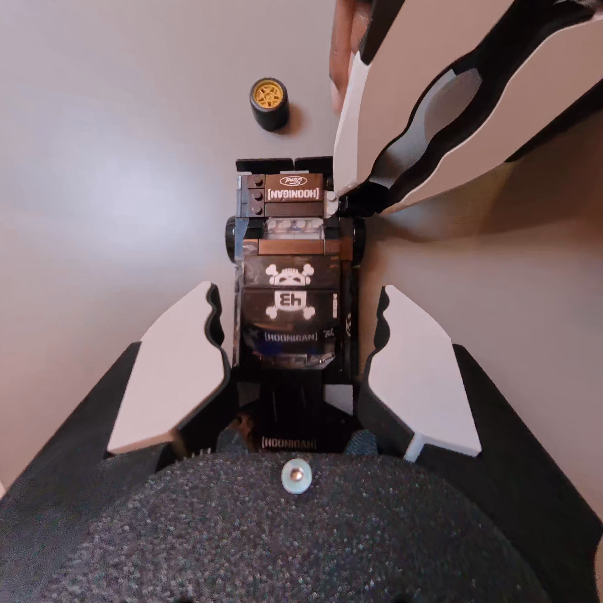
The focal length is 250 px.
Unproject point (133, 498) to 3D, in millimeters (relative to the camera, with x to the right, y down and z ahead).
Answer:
(-30, 35, 45)

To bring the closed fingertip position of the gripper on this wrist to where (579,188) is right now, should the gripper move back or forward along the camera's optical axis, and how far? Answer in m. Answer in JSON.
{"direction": "forward", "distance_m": 0.019}

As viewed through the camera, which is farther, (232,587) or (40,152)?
(40,152)

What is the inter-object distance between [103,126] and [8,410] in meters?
0.196

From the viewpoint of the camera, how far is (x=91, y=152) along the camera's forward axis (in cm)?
17.0

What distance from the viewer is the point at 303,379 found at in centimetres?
12.9

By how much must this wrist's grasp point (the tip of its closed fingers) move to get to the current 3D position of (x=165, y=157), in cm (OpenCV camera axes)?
(-9.0, -8.7, 2.6)

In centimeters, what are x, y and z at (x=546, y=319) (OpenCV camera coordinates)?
(15.4, 1.1, 16.0)

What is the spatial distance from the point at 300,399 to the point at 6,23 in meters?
0.320

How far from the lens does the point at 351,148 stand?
0.106 metres

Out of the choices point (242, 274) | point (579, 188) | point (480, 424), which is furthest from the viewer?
point (579, 188)

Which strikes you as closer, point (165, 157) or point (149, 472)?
point (149, 472)

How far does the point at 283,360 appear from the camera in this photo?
0.129 meters

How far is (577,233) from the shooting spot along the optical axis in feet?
0.531

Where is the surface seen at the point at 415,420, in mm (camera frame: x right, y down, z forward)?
(29, 30, 64)

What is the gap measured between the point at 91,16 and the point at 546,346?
37.4 cm

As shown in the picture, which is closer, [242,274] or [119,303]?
[242,274]

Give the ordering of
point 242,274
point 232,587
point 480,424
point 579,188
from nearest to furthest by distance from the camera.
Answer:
point 232,587 → point 480,424 → point 242,274 → point 579,188

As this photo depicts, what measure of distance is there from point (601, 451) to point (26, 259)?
1.260ft

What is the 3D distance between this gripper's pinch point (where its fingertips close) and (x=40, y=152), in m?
0.198

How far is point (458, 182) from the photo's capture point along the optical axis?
0.374ft

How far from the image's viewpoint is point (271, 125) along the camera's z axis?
16.3 centimetres

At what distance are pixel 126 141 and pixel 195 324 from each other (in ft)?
0.524

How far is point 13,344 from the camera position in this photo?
164 millimetres

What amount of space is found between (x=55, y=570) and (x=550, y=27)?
6.64 inches

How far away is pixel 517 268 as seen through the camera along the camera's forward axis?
0.530 feet

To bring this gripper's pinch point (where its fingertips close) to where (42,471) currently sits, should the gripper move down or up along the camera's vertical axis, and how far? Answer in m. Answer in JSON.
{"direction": "down", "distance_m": 0.044}
